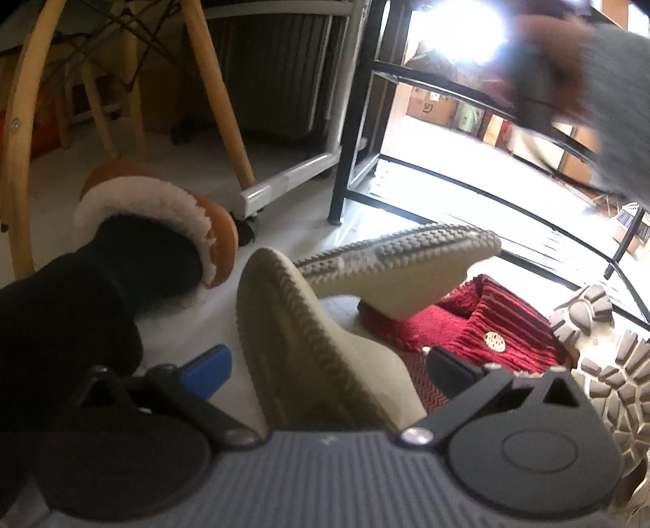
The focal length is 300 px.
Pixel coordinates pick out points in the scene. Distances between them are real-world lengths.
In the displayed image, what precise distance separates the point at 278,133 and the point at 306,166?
0.196 meters

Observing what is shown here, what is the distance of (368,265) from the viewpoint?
0.823 ft

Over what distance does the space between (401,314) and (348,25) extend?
0.483m

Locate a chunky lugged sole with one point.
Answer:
[601,349]

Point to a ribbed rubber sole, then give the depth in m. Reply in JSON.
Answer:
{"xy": [309, 349], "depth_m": 0.167}

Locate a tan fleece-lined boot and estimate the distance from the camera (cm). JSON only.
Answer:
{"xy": [163, 211], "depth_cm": 26.0}

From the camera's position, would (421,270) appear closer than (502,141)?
Yes

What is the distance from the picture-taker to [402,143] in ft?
3.805

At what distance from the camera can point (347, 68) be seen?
439 mm

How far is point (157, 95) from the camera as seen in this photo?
68.0 cm

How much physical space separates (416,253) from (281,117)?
46.8cm

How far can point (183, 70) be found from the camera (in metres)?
0.555

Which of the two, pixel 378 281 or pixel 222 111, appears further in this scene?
pixel 222 111

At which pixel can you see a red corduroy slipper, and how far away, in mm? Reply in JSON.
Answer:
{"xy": [488, 329], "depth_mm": 292}

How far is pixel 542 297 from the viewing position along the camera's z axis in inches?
16.99

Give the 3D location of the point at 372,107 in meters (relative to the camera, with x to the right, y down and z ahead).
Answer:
(0.108, -0.400, 0.637)

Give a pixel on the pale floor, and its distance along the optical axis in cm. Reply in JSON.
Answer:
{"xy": [293, 203], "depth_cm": 51.2}

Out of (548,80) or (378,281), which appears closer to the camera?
(548,80)

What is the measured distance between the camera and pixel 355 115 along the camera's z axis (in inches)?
14.69

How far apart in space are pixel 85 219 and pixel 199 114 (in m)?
0.526

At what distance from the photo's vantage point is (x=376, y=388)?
14.2 cm

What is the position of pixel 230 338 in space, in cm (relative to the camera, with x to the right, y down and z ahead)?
(-9.2, 6.1, 27.1)
